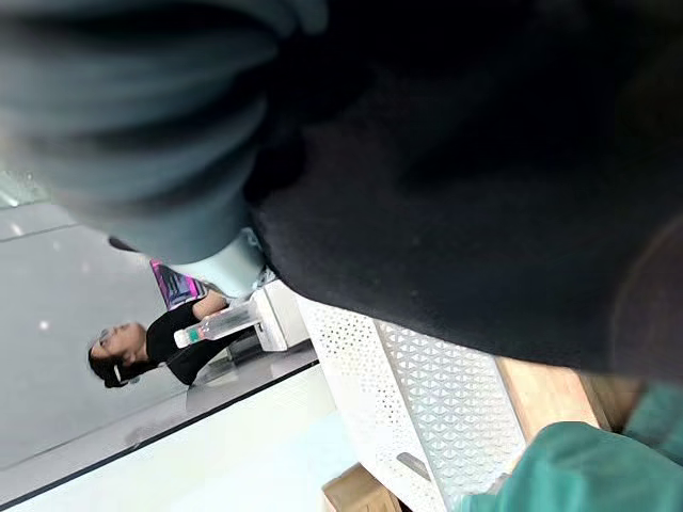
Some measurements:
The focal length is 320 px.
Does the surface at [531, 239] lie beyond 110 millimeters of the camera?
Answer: Nope
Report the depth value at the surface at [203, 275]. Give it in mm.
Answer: 106
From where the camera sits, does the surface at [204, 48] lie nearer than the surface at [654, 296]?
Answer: Yep
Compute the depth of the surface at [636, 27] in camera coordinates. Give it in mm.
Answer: 55
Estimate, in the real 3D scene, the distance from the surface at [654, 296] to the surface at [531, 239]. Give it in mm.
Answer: 36
